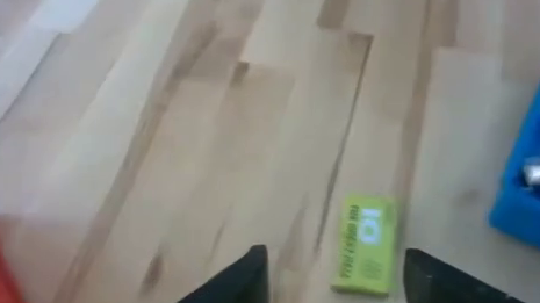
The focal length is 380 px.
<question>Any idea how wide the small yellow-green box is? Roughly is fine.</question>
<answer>3 cm</answer>
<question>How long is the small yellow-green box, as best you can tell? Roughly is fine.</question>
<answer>5 cm</answer>
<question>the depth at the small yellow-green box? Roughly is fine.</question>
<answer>20 cm</answer>
